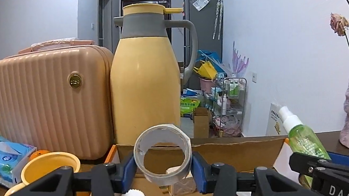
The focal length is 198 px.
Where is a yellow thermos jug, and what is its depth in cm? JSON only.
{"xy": [145, 78], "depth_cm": 33.5}
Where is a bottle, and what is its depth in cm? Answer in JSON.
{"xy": [303, 139], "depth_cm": 15.9}
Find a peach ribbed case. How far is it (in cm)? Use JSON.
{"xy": [52, 103], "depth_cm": 33.7}
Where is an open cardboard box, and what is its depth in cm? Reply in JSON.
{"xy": [230, 150], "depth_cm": 33.4}
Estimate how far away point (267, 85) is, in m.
1.406
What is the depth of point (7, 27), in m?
2.202
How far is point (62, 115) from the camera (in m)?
0.344
